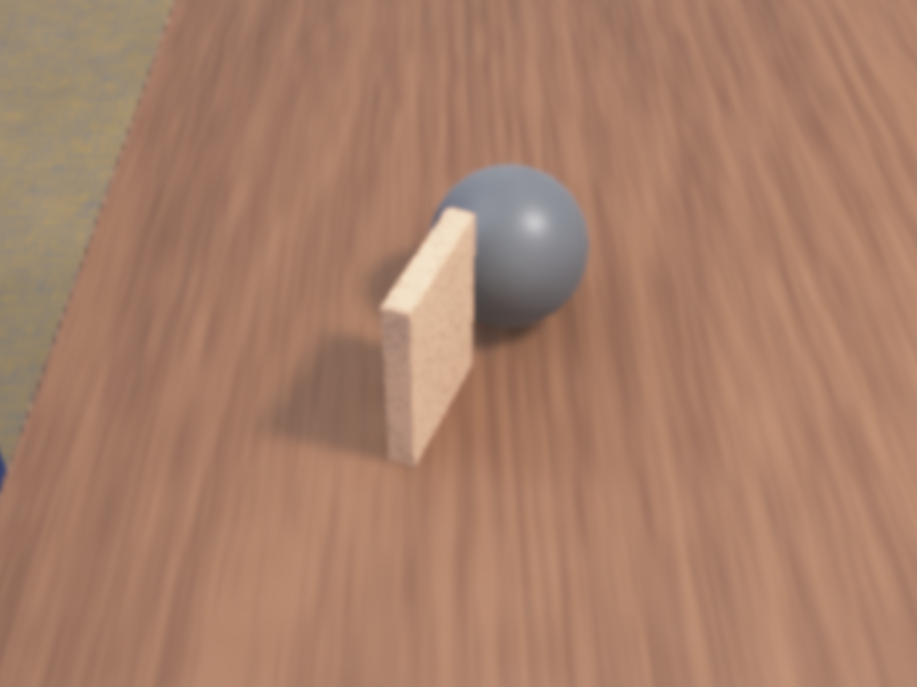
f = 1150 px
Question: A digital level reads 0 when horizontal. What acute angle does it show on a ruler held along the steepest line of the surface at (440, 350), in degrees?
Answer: 90°.

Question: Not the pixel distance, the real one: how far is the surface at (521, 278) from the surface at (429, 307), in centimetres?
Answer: 6cm.

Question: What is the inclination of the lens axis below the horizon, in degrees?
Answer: 42°.

